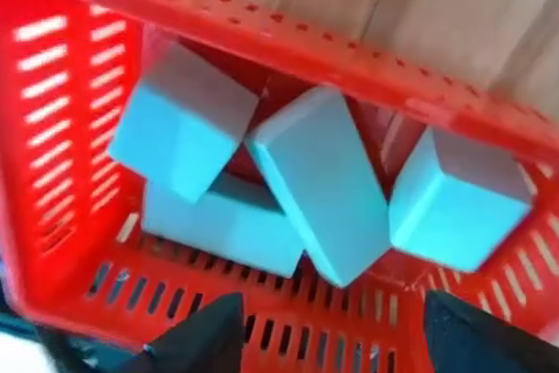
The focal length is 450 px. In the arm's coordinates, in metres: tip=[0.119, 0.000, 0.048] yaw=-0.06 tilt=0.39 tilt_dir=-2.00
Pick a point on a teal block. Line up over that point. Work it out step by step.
Teal block: pixel (303, 144)
Going straight down, the gripper lands at: (351, 209)
Gap right in the picture ≈ -0.015 m
Gap up in the picture ≈ 0.023 m
Picture right, in the arm's axes = (cos(yaw), sin(yaw)) = (cos(-0.06), sin(-0.06)) = (0.998, -0.060)
Picture up, in the arm's axes = (-sin(yaw), cos(yaw)) = (0.060, 0.998)
Move = gap right * picture right + gap up * picture up = -0.015 * (0.998, -0.060) + 0.023 * (0.060, 0.998) = (-0.014, 0.024) m
Goal = tip + move = (0.119, 0.000) + (-0.014, 0.024) = (0.105, 0.024) m
Length of the move = sqrt((-0.014)^2 + 0.024^2) = 0.028 m
Already lined up (within 0.02 m)? 0.028 >= 0.02, so no
